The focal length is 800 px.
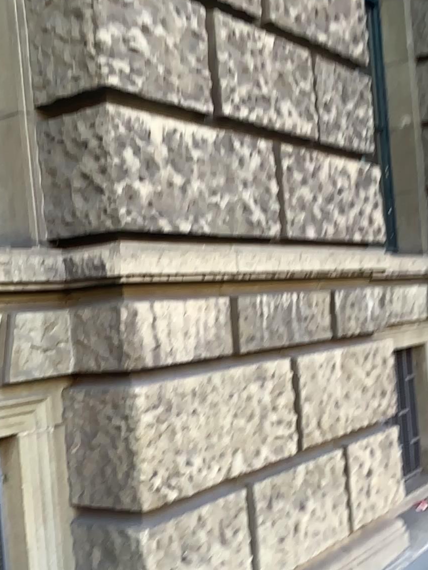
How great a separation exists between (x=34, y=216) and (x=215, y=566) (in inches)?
60.4

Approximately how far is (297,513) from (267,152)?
5.48ft

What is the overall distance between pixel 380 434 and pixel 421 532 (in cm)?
79

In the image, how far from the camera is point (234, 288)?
3368mm

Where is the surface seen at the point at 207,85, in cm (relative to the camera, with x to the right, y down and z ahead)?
(-2, -83, 336)

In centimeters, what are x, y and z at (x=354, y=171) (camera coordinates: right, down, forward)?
(77, -62, 436)

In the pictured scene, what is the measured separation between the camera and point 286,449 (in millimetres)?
3604

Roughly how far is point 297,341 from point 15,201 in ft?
4.77

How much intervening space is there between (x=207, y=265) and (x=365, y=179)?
161cm

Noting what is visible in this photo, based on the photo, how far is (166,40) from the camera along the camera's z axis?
10.4 ft

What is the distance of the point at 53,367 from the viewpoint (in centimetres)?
289

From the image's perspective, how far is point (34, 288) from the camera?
283cm

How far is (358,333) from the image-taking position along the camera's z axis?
4.27 metres

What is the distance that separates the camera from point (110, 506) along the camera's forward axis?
2.99 metres

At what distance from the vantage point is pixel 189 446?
10.1 feet

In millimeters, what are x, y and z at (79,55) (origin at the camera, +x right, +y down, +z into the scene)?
(-482, -827, 2923)

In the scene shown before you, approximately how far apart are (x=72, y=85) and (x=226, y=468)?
5.28 feet

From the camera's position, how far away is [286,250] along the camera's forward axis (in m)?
3.72
